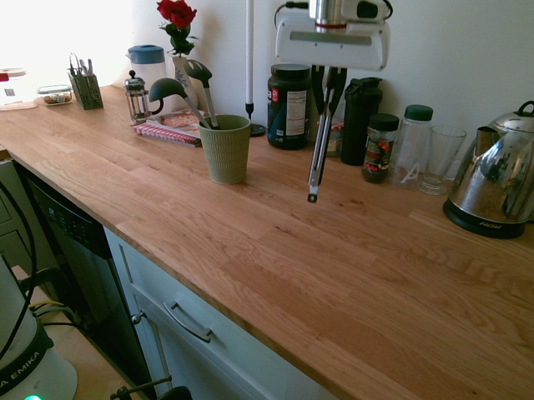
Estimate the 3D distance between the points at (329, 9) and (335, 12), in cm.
0.9
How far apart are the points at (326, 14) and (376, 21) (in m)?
0.08
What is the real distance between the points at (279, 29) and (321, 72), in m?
0.10
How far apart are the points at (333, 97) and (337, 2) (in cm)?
16.2
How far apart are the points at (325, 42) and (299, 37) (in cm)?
4.9
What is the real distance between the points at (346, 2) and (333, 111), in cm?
18.7
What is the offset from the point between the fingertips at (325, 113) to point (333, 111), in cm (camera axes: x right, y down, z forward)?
1.1, 0.1, -2.1
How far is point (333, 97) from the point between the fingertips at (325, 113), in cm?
4.2
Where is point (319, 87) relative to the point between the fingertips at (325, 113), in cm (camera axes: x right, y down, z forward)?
-1.9, -4.0, -3.7
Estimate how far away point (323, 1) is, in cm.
50.3
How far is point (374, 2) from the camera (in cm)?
49.5
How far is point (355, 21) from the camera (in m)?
0.51
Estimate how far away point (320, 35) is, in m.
0.56
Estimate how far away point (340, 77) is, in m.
0.59
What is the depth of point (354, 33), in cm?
53.3
